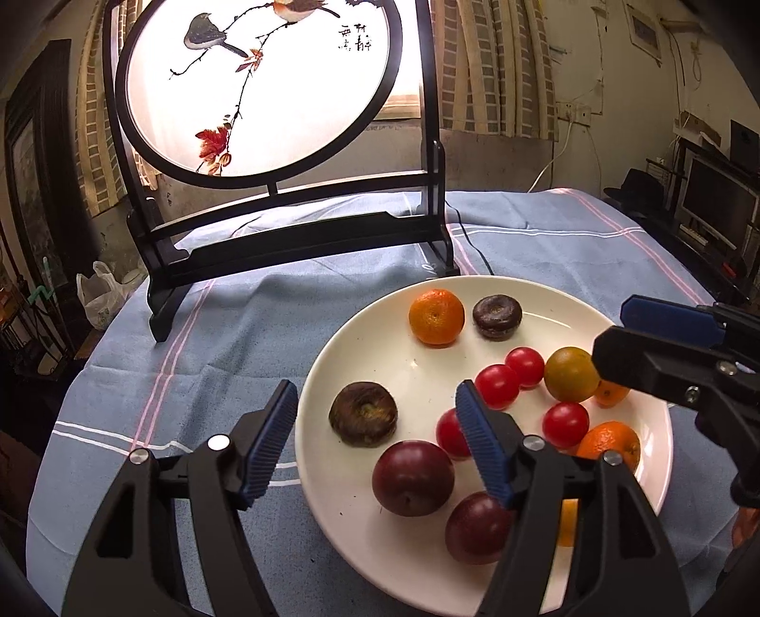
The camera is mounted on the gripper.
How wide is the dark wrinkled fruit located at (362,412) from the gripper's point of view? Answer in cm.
4.1 cm

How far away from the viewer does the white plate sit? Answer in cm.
10.8 cm

